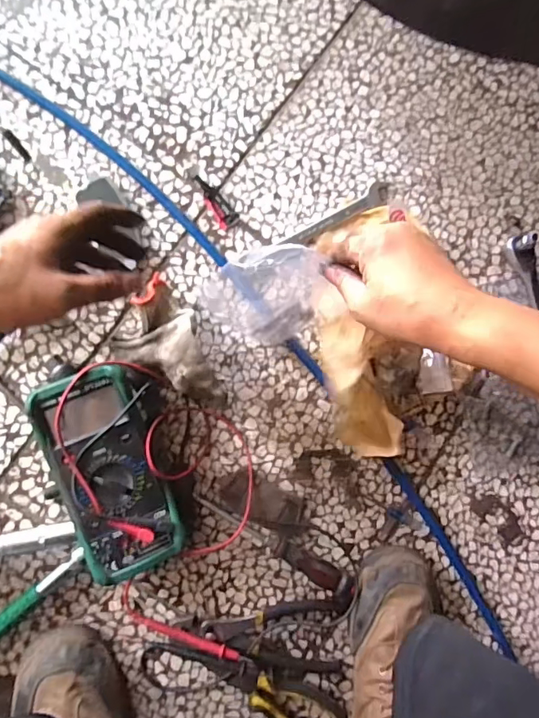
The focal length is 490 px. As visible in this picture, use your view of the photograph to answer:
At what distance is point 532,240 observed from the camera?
576 millimetres

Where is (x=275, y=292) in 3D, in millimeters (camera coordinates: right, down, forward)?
(7, -79, 568)

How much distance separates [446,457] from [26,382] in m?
0.487

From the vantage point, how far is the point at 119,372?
0.470 meters

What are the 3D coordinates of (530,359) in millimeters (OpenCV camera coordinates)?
(155, 0, 292)

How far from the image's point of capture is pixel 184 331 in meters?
0.480

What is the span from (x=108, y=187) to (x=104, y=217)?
0.193 metres

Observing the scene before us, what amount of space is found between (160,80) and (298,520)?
0.527 metres

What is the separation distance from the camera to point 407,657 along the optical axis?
0.444m

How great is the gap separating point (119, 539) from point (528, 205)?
0.622 meters

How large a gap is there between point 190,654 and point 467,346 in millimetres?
448

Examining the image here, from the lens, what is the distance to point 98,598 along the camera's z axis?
1.720 ft

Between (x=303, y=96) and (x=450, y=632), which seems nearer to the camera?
(x=450, y=632)

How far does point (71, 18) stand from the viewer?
540 mm

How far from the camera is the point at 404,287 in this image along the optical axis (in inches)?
12.97

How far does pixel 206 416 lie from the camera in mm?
548

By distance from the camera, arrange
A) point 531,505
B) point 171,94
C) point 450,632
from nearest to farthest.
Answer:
point 450,632 → point 171,94 → point 531,505

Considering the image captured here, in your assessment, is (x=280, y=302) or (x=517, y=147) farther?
(x=517, y=147)

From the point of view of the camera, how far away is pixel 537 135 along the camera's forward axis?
2.083 ft

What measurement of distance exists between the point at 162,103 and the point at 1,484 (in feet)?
1.496

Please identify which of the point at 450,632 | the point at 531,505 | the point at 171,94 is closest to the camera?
the point at 450,632

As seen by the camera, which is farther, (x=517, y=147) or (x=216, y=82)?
(x=517, y=147)

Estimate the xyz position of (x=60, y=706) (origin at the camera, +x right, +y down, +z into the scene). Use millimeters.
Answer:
(-196, 326, 462)
